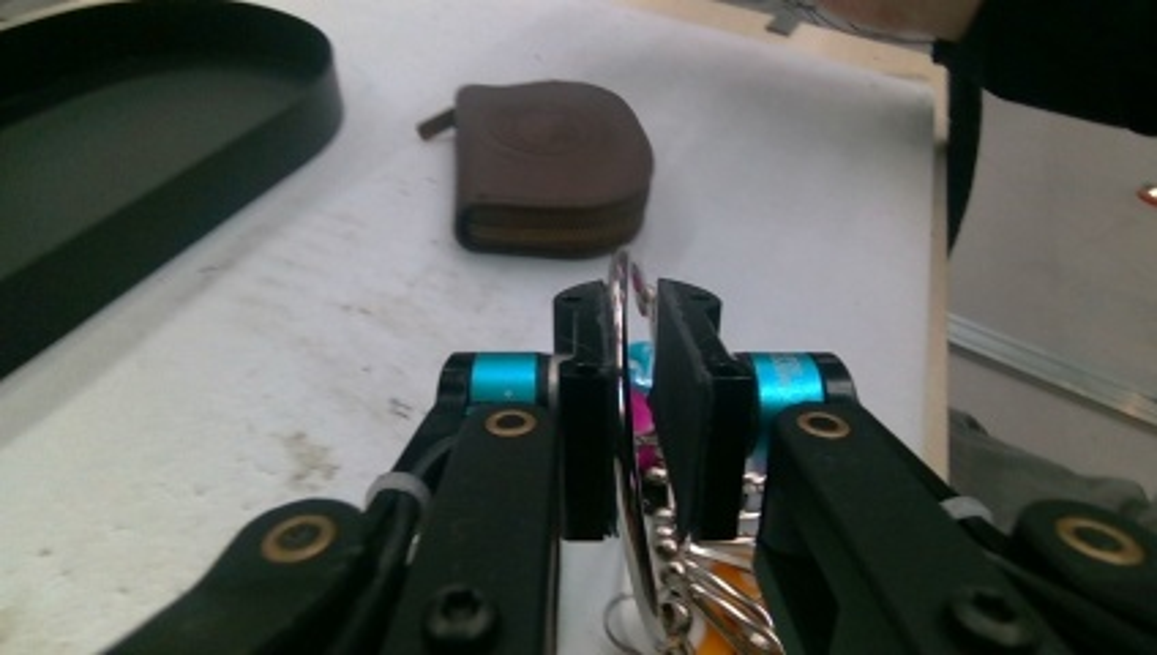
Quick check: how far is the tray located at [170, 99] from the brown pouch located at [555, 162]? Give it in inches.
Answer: 8.6in
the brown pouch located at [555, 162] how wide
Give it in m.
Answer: 0.081m
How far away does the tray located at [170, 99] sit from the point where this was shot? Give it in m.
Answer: 0.307m
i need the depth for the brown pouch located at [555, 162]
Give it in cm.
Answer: 24.7cm
